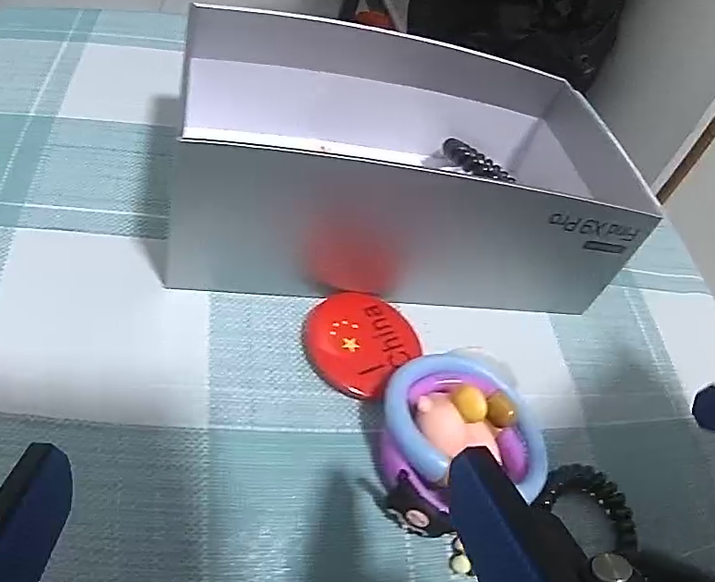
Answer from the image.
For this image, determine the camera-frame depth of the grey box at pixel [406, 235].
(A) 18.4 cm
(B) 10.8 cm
(A)
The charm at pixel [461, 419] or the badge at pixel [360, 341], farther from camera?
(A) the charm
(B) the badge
(B)
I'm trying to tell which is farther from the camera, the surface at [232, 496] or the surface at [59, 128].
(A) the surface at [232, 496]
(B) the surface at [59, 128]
(B)
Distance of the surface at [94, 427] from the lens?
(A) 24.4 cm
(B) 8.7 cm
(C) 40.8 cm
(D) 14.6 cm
(D)
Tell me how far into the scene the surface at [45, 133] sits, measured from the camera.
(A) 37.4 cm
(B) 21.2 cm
(B)
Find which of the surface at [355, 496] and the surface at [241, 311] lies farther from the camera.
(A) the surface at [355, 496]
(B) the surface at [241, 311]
(B)
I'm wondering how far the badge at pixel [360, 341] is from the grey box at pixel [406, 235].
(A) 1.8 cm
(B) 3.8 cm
(B)
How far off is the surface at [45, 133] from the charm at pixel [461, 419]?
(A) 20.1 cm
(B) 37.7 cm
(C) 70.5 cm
(A)
